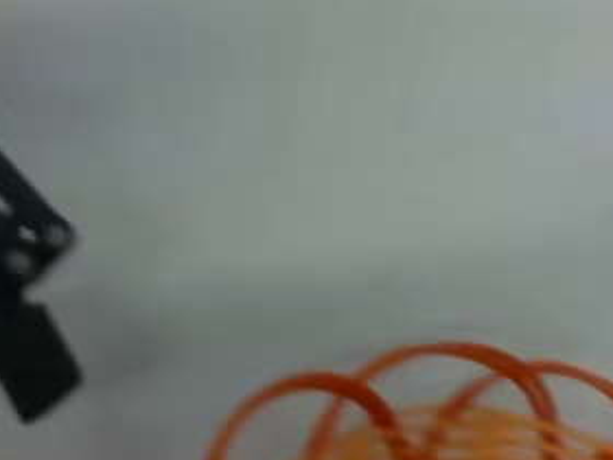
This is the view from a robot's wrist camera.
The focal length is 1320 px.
### distance camera the point at (x=434, y=336)
I need it in mm.
About 305 millimetres

### hey which is further back, the point at (x=347, y=36) or the point at (x=182, y=437)
The point at (x=347, y=36)

### Give me the range from the camera to the point at (x=434, y=108). I need it in mm.
About 358 millimetres

### Tell me the distance from the camera to the point at (x=434, y=53). I need it in mm.
About 373 millimetres

### Length of the straight line joining the point at (x=182, y=437) and the point at (x=434, y=336)? I need it in mm.
About 63 millimetres

